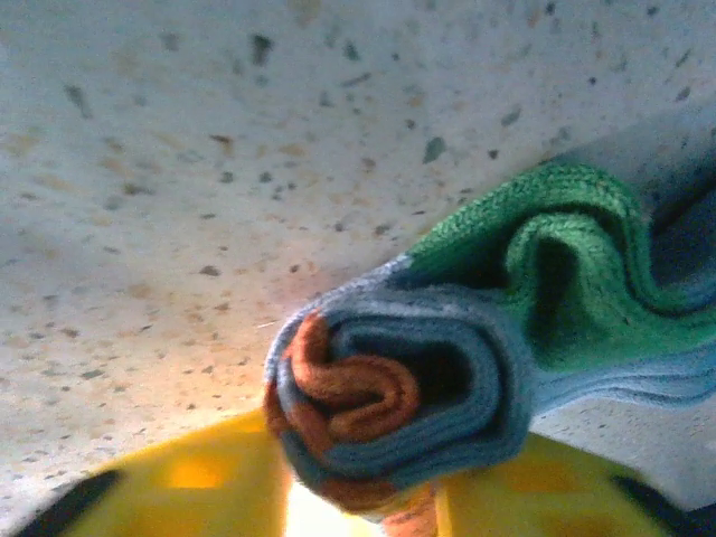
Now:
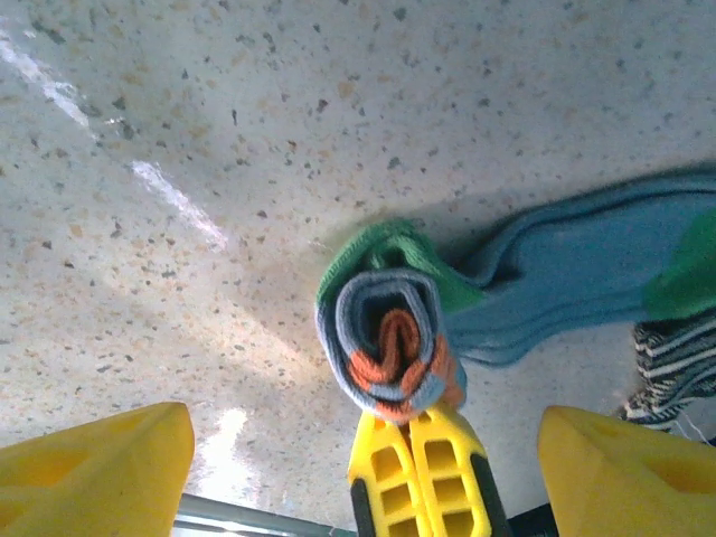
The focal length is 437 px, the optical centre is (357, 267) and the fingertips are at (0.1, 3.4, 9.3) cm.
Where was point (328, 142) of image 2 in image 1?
[296, 127]
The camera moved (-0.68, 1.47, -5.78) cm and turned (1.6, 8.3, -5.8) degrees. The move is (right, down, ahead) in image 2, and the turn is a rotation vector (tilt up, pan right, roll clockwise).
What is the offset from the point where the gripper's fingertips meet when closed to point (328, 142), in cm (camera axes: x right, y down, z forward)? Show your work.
Match in image 1: (296, 127)
Lens distortion: small
Corrected for the turn = (296, 127) rotated by (-1.6, -8.3, 5.8) degrees = (245, 128)
Disparity in x = 245 - 328 = -83 px
Pixels from centre = 245 - 357 = -112 px
Depth = (focal length · move right - pixels from centre · move ahead) / disparity = (437 · (-0.68) - (-112) · (-5.78)) / (-83) = (-297.16 - 647.36) / (-83) = -944.52 / (-83) = 11.4 cm
Right of the camera = (x - centre x) · depth / focal length = (328 - 357) · 11.4 / 437 = -0.8 cm
Down from the camera = (y - centre y) · depth / focal length = (142 - 267) · 11.4 / 437 = -3.3 cm
Offset = (right, down, depth) - fingertips = (-0.8, -3.3, 11.4) - (0.1, 3.4, 9.3) = (-0.9, -6.7, 2.1) cm
If I closed now, would that point be between the fingertips? no
